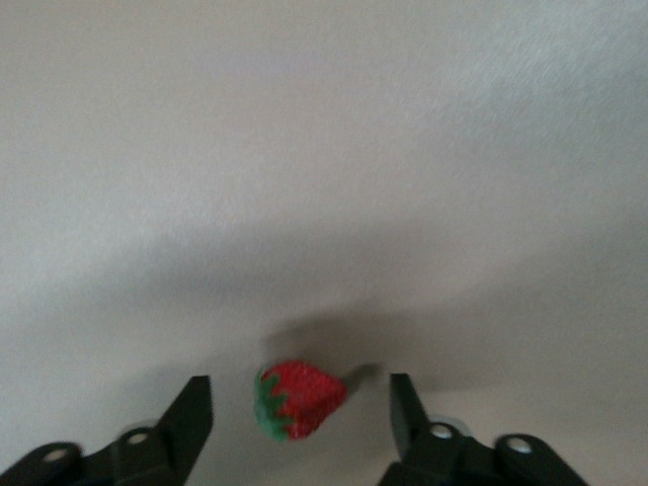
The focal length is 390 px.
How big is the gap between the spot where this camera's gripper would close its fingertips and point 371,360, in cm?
3.3

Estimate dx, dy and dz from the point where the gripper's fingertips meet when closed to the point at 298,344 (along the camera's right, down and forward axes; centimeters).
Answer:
(-0.2, -1.4, 1.5)

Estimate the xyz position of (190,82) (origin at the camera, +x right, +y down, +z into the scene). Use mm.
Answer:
(-58, -70, 168)

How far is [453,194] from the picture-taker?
0.513 feet

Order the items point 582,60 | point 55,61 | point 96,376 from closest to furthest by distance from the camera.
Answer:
point 582,60
point 55,61
point 96,376

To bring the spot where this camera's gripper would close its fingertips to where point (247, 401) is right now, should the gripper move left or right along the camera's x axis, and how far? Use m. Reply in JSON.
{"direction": "left", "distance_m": 0.028}

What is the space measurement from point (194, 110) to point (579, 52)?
0.15 metres

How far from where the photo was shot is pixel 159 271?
0.611 ft

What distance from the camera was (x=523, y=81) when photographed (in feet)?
0.48

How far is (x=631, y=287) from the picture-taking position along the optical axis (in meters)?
0.15

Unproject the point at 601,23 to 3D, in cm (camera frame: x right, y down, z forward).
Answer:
(9.8, -7.8, 13.8)

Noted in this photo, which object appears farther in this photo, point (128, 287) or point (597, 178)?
point (128, 287)

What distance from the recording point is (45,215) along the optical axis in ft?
0.63

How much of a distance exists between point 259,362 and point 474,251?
0.357 ft

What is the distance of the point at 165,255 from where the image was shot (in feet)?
0.60

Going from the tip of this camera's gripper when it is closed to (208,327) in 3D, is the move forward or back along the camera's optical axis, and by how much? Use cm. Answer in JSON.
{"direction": "forward", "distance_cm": 2.3}

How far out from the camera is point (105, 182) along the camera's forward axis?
0.18m

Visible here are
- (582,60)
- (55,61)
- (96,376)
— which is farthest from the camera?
(96,376)

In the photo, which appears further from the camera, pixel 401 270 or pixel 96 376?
pixel 96 376

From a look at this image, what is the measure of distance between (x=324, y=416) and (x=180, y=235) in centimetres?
10.3

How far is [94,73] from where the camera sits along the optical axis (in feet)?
0.57

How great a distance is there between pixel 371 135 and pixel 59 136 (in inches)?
5.79

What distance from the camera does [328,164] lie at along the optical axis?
16.3cm

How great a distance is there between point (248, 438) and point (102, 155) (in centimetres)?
15.3

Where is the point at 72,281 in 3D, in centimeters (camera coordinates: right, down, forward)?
(-12.9, 1.9, 19.7)

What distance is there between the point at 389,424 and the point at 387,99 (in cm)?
14.0
